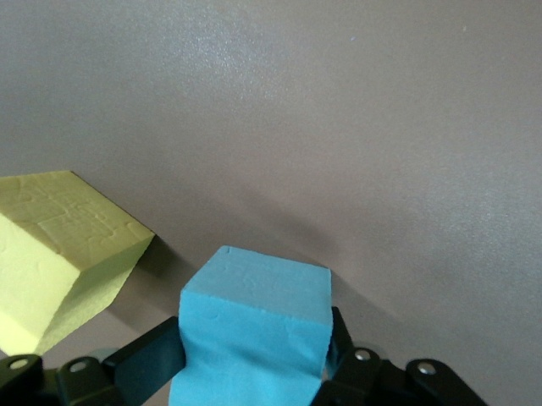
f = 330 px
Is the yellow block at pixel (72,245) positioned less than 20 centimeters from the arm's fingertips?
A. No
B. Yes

B.

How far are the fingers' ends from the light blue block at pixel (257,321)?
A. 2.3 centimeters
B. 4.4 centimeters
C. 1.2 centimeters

B.

